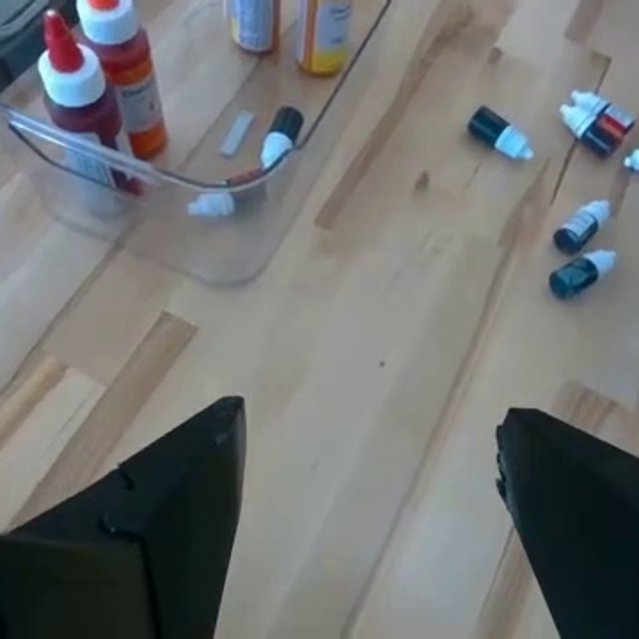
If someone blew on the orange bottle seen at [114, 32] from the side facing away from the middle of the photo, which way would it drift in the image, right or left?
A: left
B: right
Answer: B
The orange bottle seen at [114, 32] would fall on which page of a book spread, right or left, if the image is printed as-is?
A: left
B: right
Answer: A
